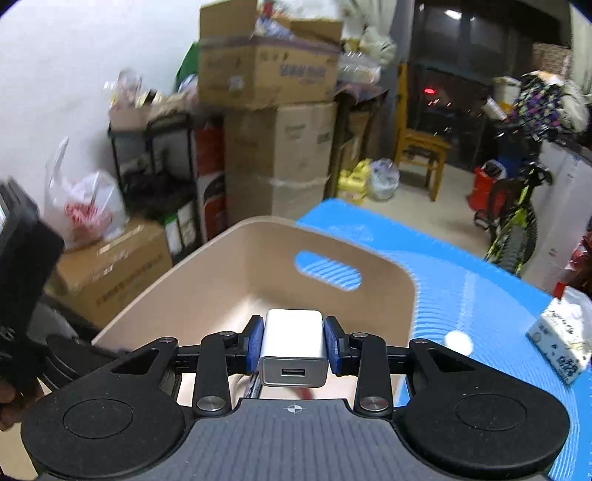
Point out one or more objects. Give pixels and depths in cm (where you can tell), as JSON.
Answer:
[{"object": "bin", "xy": [241, 266], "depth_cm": 33.2}, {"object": "tissue pack", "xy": [562, 344]}, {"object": "bicycle", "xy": [514, 222]}, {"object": "white USB charger", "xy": [292, 342], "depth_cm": 11.7}, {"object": "mat", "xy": [463, 289], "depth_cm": 42.4}]

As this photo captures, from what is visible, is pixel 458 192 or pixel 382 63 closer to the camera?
pixel 382 63

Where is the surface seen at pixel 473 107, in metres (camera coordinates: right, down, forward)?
(1.898, -1.622, 2.131)

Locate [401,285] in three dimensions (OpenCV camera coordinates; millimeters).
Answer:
(108, 25, 265)

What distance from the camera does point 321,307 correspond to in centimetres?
34.4

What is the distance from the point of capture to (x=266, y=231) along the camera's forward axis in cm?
32.1

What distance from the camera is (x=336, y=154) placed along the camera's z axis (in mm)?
1211

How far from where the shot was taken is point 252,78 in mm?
653

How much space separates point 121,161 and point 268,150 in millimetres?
646

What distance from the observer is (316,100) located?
3.004 ft

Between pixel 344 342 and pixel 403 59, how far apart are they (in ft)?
7.75

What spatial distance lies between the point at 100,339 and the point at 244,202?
939 mm

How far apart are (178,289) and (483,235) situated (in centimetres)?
189.6

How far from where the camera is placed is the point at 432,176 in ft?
7.13

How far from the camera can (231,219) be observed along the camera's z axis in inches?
45.91

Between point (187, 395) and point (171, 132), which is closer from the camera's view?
point (187, 395)

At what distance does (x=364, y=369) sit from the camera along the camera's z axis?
74 millimetres

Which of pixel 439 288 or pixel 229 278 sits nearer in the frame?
pixel 229 278
